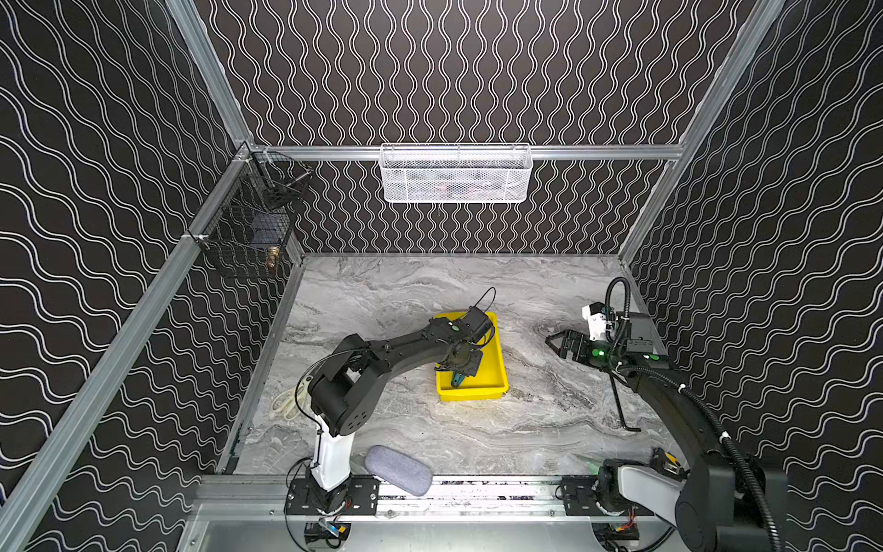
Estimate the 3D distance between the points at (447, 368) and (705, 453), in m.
0.520
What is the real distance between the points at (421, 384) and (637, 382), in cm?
52.5
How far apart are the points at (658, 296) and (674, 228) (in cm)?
21.3
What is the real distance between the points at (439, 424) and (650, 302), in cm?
80.1
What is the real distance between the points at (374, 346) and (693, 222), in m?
0.911
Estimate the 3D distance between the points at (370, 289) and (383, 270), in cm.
8.7
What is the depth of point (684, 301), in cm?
96.7
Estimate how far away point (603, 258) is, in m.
1.226
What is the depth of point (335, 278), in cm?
116.4
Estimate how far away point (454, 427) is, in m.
0.859
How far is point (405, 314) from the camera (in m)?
1.079
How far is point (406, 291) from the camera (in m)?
1.128
